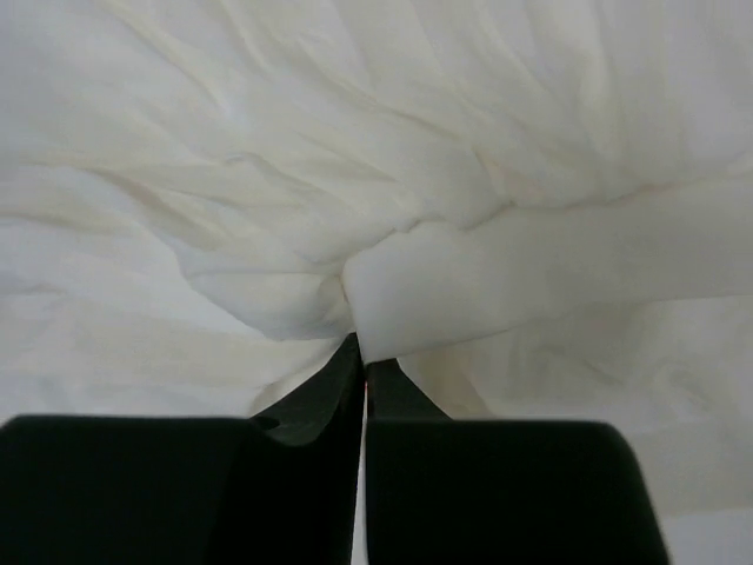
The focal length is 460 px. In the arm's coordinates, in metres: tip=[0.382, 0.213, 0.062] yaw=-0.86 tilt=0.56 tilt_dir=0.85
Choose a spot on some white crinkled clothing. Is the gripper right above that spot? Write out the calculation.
White crinkled clothing: at (500, 188)
Where the gripper would land: (373, 324)
Error right in the image: about 0.041 m
Error up in the image: about 0.045 m
Image right, in the arm's axes = (cos(yaw), sin(yaw)) = (cos(-0.86), sin(-0.86)) = (0.652, -0.758)
Image up, in the arm's axes = (-sin(yaw), cos(yaw)) = (0.758, 0.652)
Move = error right * image right + error up * image up = 0.041 * (0.652, -0.758) + 0.045 * (0.758, 0.652) = (0.061, -0.002) m
New position = tip + move = (0.382, 0.213) + (0.061, -0.002) = (0.443, 0.211) m
Length of the move = sqrt(0.061^2 + (-0.002)^2) = 0.061 m
Lined up (within 0.02 m)? 0.061 >= 0.02, so no
